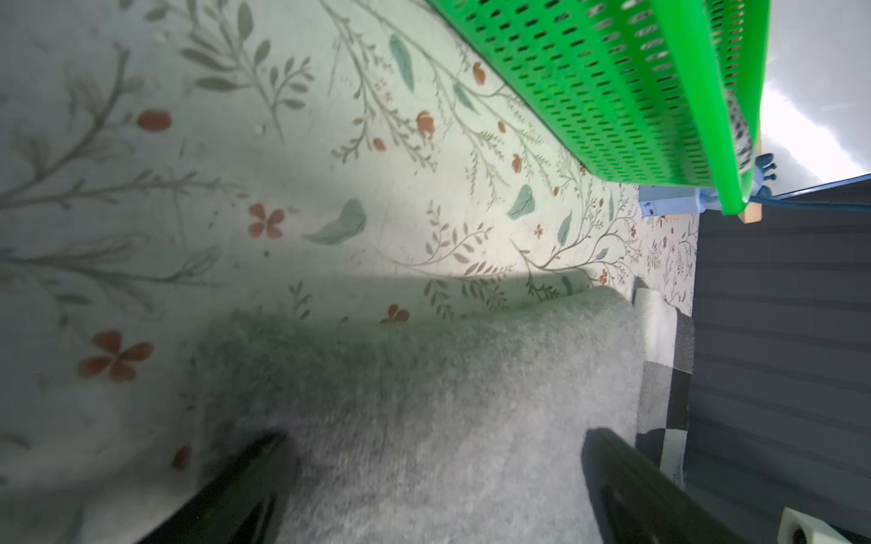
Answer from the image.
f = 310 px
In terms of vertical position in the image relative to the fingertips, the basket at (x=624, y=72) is further up.
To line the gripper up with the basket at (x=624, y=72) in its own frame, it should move 8.8 cm right and 10.1 cm up.
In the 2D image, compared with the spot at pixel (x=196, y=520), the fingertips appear higher.
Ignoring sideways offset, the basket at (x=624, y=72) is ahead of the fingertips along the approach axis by 10.3 cm.
